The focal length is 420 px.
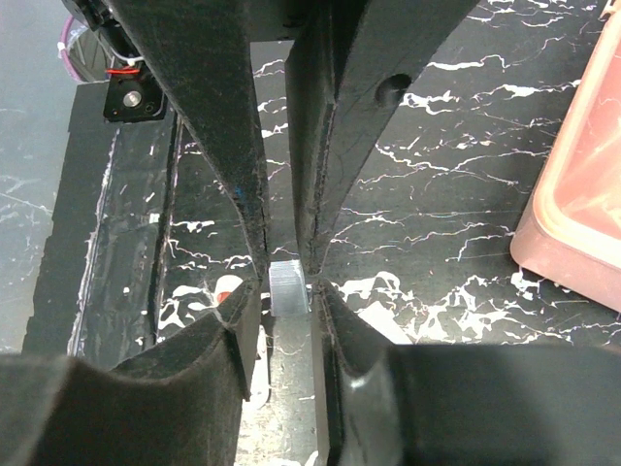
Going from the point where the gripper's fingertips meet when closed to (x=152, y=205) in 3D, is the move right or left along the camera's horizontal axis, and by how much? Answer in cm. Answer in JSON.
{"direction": "left", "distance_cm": 14.9}

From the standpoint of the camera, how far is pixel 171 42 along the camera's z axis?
68mm

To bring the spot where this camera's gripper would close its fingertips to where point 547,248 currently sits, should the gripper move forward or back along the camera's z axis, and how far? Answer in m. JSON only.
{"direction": "forward", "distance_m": 0.135}

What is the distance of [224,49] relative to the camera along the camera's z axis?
0.234 feet

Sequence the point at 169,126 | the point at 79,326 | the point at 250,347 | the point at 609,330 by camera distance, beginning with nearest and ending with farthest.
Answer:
the point at 250,347 → the point at 609,330 → the point at 79,326 → the point at 169,126

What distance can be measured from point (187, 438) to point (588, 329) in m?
0.365

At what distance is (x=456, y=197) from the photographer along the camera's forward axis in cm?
38.3

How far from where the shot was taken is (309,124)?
111 mm

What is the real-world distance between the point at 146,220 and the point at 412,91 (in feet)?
0.975

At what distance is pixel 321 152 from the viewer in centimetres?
10.4

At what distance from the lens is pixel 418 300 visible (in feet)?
1.169

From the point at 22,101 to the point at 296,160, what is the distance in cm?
50.6

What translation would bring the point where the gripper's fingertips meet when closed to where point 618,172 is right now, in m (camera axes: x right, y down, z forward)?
(0.158, -0.048, 0.053)

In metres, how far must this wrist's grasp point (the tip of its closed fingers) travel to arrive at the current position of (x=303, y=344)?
0.220

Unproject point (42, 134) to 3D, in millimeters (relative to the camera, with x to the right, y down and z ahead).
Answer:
(-303, -111, 469)

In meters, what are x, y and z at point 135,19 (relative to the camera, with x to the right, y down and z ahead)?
(-0.026, -0.032, 0.062)

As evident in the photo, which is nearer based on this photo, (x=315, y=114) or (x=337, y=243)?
(x=315, y=114)

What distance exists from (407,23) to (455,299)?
1.026ft

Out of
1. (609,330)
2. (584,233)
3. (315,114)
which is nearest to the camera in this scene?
(315,114)

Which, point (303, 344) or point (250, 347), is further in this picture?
point (303, 344)

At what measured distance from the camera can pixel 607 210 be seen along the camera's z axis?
0.224 meters

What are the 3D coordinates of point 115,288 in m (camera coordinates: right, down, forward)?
(-0.185, 0.053, 0.397)

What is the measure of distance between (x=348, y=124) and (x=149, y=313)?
342mm

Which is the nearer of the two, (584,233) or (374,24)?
(374,24)

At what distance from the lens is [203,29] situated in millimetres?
66

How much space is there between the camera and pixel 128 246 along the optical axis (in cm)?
41.0
